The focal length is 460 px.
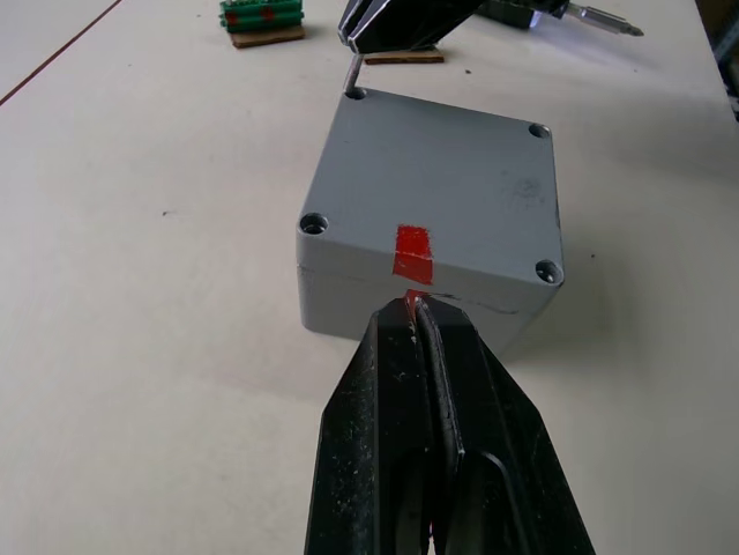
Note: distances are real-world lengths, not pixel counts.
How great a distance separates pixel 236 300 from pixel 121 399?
0.051 metres

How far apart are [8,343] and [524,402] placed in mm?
173

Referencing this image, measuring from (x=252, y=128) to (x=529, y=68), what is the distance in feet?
0.586

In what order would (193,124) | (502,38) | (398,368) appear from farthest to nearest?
1. (502,38)
2. (193,124)
3. (398,368)

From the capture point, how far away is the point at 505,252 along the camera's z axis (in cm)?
12.8

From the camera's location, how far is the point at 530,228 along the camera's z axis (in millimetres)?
134

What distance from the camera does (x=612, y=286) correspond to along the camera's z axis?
198 mm

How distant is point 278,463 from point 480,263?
8.9cm

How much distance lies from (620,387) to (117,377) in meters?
0.183

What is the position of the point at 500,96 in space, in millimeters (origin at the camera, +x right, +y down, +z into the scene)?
(76, -105, 265)

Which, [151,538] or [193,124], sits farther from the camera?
[193,124]

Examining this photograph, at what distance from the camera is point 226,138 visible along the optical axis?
0.221 metres

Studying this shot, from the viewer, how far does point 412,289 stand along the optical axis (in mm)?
132

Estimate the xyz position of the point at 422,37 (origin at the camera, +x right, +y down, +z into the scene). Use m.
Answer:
(0.019, -0.087, 0.166)

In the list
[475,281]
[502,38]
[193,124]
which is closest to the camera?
[475,281]

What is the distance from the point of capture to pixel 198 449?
14.5 centimetres

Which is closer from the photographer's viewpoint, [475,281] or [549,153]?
[475,281]

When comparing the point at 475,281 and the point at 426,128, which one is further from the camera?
the point at 426,128

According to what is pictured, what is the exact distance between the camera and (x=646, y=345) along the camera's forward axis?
184mm

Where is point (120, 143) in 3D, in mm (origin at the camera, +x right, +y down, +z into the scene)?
(-117, -62, 212)

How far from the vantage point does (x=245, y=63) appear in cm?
25.5

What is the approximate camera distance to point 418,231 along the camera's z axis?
0.129 metres

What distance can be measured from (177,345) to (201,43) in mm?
190
